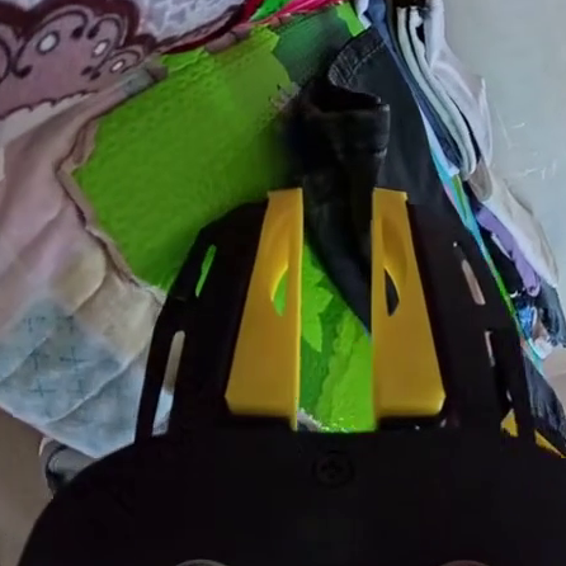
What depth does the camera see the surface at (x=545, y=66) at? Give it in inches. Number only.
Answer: 31.1
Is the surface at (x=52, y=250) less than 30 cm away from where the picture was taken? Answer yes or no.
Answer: yes
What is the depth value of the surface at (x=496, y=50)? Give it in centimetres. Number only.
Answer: 80.8
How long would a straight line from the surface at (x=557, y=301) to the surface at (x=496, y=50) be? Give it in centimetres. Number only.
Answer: 99.6
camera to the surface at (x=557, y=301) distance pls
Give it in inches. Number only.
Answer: 47.0
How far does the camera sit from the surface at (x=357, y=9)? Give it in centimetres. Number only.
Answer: 53.0
